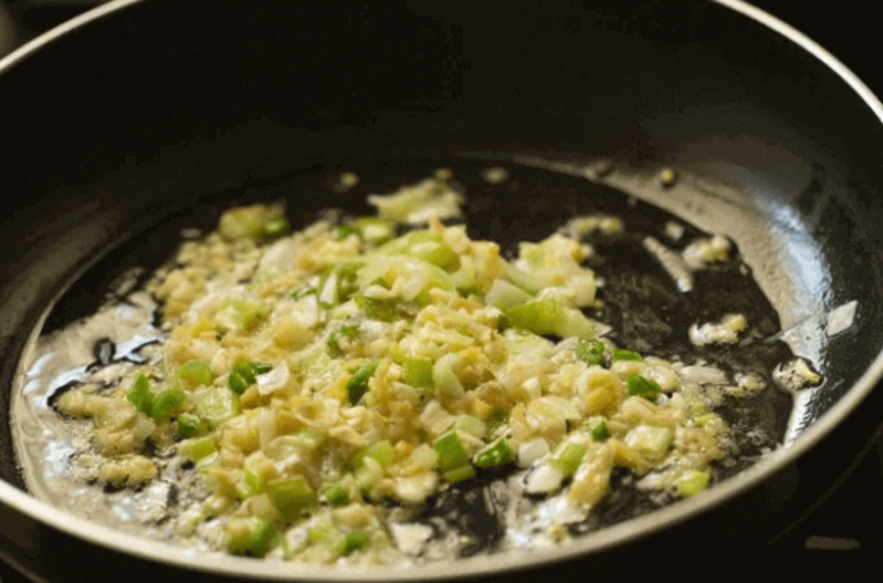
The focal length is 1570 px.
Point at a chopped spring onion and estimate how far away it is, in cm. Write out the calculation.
Pixel: (549, 318)
Endpoints: (506, 311), (593, 326)
Size in the image = sqrt((593 - 506)^2 + (326 - 311)^2) = 88 px
True size ≈ 2.2 cm
Distance from the camera = focal length * true size / size in the image = 1570 * 2.2 / 88 = 39.3 cm
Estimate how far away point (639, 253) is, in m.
0.421
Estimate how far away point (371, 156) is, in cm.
46.2
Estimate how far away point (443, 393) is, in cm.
36.7
